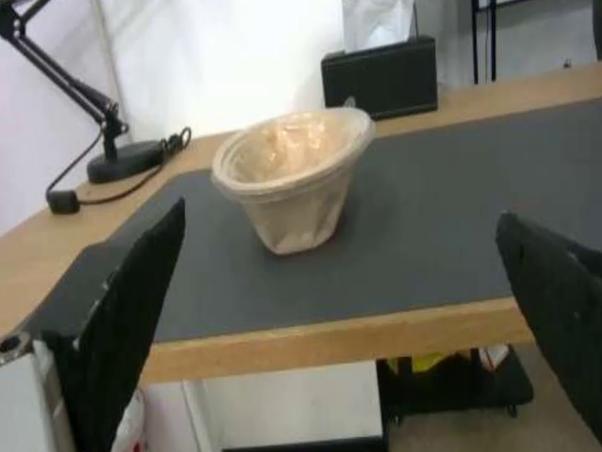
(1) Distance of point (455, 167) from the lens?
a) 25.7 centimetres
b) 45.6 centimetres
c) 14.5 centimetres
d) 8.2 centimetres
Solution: b)
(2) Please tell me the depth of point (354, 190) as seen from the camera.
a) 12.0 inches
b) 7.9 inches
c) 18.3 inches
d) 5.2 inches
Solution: c)
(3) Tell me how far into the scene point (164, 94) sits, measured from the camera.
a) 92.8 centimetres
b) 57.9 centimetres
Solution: a)
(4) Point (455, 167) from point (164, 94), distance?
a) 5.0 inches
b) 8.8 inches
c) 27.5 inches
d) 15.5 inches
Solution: c)
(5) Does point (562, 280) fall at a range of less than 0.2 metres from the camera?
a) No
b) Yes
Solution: b)
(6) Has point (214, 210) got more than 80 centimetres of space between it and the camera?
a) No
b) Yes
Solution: a)
